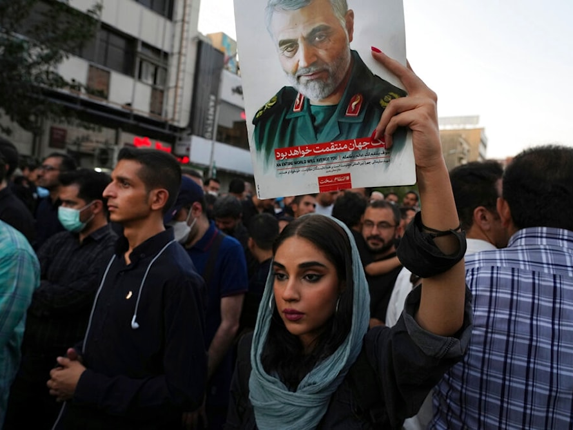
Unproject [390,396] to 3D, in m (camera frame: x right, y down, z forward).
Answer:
(0.30, 0.52, 1.29)

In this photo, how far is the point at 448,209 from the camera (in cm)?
113

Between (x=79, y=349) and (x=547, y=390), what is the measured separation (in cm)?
212

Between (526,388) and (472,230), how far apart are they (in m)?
0.96

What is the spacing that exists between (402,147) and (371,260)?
9.08 ft

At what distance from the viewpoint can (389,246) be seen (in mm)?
3721

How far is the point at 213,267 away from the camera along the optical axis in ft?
10.2

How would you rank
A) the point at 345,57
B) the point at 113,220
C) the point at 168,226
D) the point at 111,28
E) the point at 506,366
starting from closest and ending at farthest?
the point at 345,57 → the point at 506,366 → the point at 113,220 → the point at 168,226 → the point at 111,28

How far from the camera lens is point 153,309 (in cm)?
210

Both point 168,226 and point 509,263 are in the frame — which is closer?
point 509,263

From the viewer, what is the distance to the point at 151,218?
2.43 meters

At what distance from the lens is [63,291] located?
282cm

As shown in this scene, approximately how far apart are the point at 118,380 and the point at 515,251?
1.75 m

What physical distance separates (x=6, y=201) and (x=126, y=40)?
16.5 metres

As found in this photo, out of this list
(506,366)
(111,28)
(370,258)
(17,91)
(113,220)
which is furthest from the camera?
(111,28)

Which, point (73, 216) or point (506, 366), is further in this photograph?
point (73, 216)

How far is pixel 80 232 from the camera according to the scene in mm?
3326

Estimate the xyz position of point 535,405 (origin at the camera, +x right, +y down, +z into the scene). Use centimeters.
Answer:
(80, 61, 145)

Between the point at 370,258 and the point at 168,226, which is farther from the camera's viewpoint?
the point at 370,258

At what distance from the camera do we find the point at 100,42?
16875mm

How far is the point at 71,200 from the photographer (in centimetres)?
337

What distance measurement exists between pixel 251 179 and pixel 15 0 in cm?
2016

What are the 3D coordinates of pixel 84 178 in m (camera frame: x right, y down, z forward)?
(-1.60, -0.29, 3.55)
